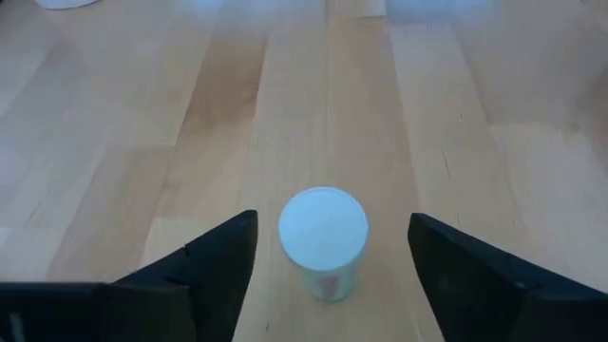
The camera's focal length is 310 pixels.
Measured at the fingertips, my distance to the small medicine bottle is 0.021 m.
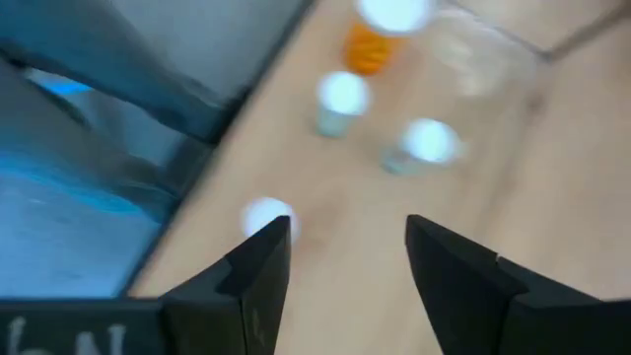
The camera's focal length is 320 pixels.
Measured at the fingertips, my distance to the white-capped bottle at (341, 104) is 0.099 m.
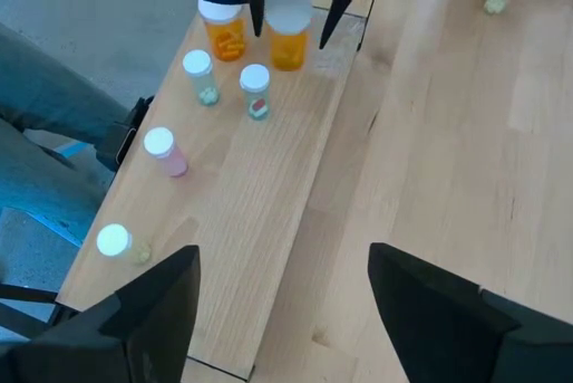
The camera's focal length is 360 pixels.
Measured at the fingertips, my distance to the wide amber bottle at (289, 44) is 0.305 m.
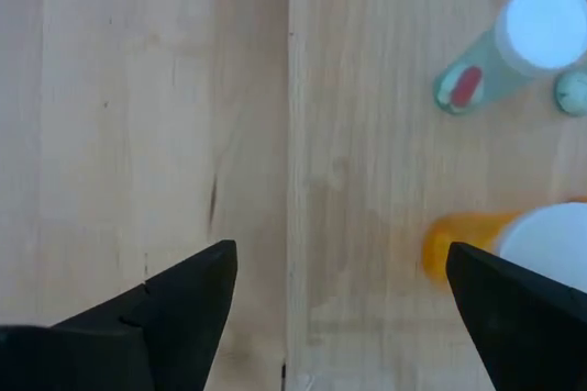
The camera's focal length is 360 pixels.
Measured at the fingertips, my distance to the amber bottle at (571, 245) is 0.063 m.
